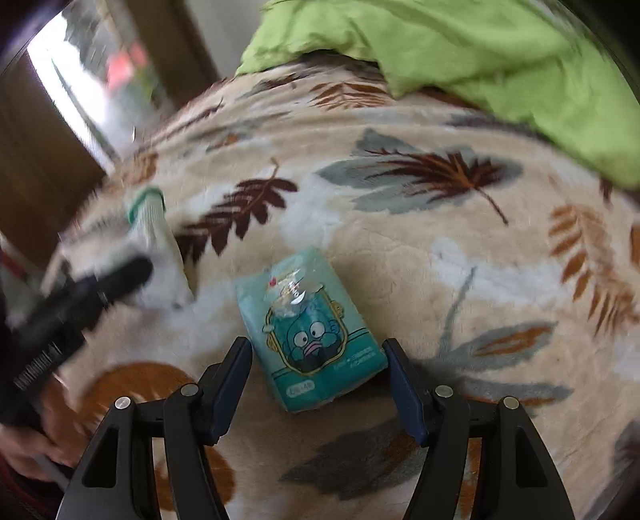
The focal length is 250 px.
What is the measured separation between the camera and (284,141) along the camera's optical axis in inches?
8.77

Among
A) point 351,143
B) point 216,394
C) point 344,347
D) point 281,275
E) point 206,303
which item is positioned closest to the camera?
point 216,394

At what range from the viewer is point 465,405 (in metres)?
0.06

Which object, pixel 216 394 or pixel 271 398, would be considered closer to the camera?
pixel 216 394

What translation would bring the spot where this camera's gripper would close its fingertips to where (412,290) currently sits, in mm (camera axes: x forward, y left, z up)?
(0, -53, 28)

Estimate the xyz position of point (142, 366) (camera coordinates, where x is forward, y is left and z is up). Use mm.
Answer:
(132, 121, -64)

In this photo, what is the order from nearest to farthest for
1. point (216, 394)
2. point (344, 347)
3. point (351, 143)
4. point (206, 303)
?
1. point (216, 394)
2. point (344, 347)
3. point (206, 303)
4. point (351, 143)

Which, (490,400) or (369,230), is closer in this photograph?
(490,400)

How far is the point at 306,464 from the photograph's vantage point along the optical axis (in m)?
0.10

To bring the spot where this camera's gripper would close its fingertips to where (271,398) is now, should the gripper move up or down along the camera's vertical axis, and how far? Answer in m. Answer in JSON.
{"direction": "down", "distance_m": 0.028}

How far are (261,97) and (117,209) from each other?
28.4cm

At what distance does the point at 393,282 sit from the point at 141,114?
3.227ft

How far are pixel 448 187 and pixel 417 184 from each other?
2.5 centimetres

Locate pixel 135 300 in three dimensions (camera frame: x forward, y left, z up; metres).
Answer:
(0.124, 0.114, -0.015)

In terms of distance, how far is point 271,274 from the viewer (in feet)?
0.42

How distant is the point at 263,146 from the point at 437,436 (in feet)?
0.87

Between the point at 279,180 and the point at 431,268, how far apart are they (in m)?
0.14

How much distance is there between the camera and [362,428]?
0.331ft

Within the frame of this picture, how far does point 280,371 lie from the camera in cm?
10.5

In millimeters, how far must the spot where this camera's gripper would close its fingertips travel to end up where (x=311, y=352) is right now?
25

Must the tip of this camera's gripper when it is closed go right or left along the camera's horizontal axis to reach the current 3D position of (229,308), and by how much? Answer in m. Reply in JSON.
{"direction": "left", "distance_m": 0.055}

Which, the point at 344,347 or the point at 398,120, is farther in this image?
the point at 398,120

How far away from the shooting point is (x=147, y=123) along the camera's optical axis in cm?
60.5

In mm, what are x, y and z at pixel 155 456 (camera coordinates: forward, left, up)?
(98, 101, -115)

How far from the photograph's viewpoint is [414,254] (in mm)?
140

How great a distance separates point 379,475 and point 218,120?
1.484 ft

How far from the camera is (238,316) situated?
0.14m
